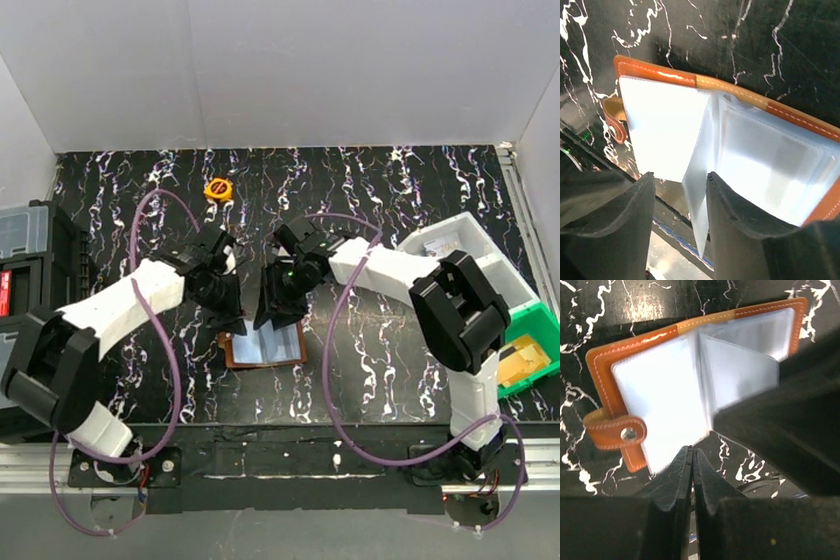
Quick sanity check: is the card holder at [779, 154] closer than 3cm to the end effector tips?
(A) No (B) Yes
(A)
